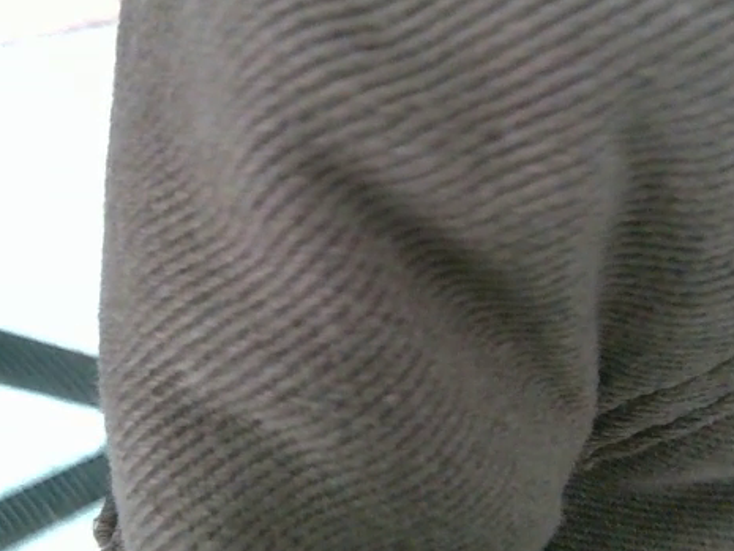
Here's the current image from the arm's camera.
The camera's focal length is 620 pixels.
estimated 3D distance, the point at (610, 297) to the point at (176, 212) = 5 cm
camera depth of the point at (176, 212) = 6 cm
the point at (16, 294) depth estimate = 35 cm
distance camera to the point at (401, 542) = 6 cm
